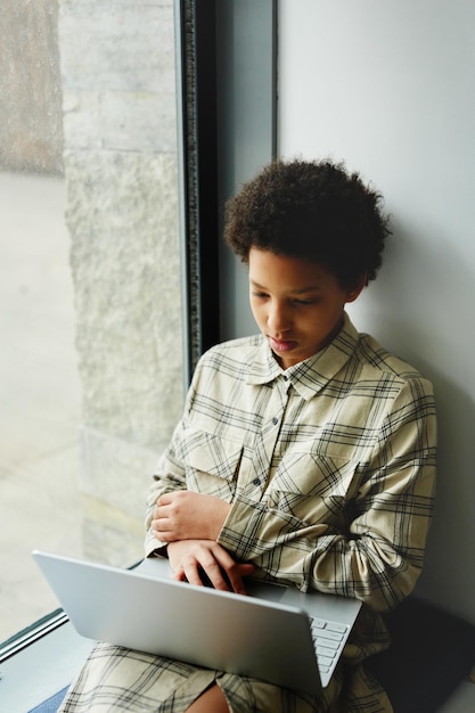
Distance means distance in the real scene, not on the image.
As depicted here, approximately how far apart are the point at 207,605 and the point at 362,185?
0.71m

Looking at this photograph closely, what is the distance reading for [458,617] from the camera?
1446 millimetres

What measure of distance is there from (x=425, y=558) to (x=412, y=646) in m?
0.16

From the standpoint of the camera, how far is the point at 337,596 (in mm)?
1236

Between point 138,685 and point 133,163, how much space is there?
41.3 inches

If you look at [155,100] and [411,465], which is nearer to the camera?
[411,465]

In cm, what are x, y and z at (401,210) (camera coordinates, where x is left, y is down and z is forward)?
(-27, -24, 135)

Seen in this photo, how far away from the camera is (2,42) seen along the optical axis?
4.47ft

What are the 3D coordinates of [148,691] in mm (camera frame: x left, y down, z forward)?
(119, 449, 1094)

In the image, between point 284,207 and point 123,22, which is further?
point 123,22

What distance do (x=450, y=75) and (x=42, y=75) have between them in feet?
2.30

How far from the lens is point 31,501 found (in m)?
1.70

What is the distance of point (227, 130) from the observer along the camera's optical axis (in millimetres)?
1600

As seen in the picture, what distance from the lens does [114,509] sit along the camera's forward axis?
200cm

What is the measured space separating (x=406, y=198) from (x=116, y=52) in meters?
0.69

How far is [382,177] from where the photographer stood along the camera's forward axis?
1.36m

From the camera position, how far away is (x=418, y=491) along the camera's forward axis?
1234 millimetres

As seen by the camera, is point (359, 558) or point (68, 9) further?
point (68, 9)

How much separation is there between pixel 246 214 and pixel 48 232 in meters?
0.49

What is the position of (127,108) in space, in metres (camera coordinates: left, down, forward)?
(0.23, -0.51, 1.69)

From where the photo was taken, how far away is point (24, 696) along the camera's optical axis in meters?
1.36
